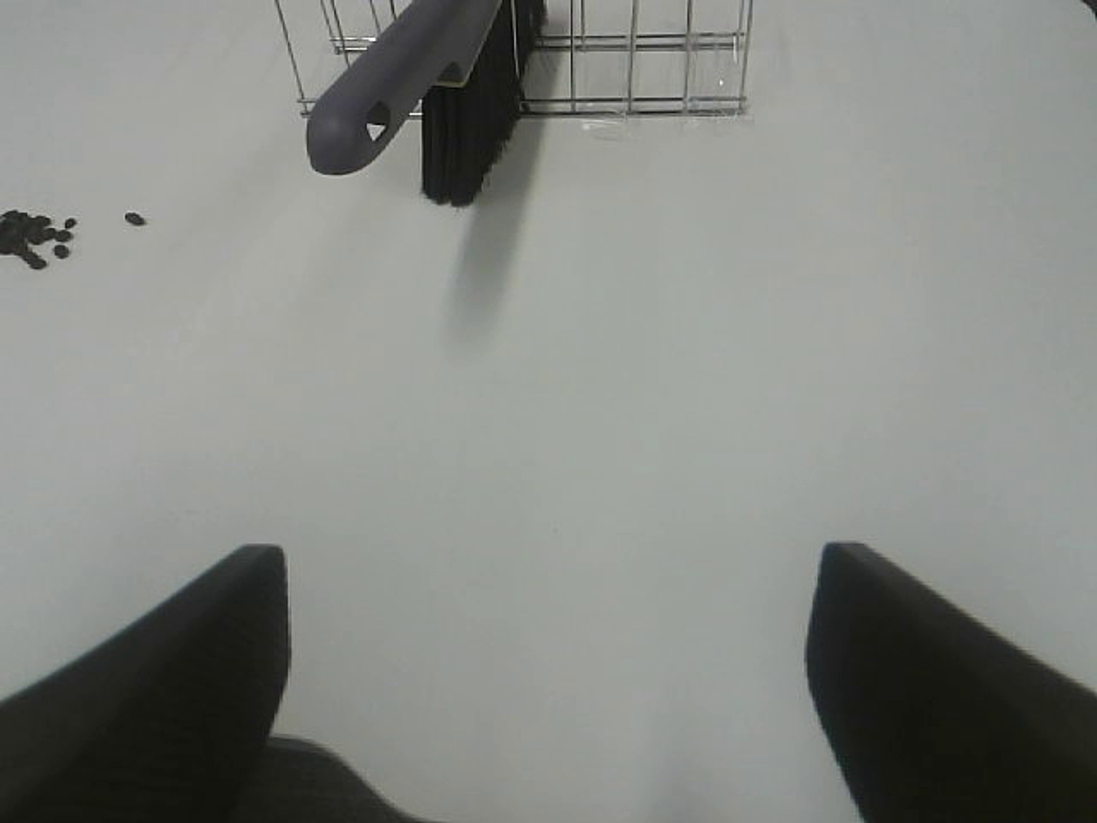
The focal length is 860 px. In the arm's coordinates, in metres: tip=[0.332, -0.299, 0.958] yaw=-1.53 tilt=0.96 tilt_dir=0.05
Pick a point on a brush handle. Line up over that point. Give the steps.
Brush handle: at (429, 47)
Spot straight below the gripper: below the picture
Gap right in the picture ≈ -0.053 m
Gap up in the picture ≈ 0.318 m
Picture right, in the arm's axes = (cos(yaw), sin(yaw)) = (cos(-1.53), sin(-1.53)) = (0.041, -0.999)
Picture up, in the arm's axes = (-sin(yaw), cos(yaw)) = (0.999, 0.041)
Move = gap right × picture right + gap up × picture up = -0.053 × (0.041, -0.999) + 0.318 × (0.999, 0.041) = (0.316, 0.066) m
Target = tip + move = (0.332, -0.299) + (0.316, 0.066) = (0.648, -0.233) m
Length of the move = √(0.316² + 0.066²) = 0.323 m
Lined up before moving (within 0.02 m)? 0.323 ≥ 0.02, so no
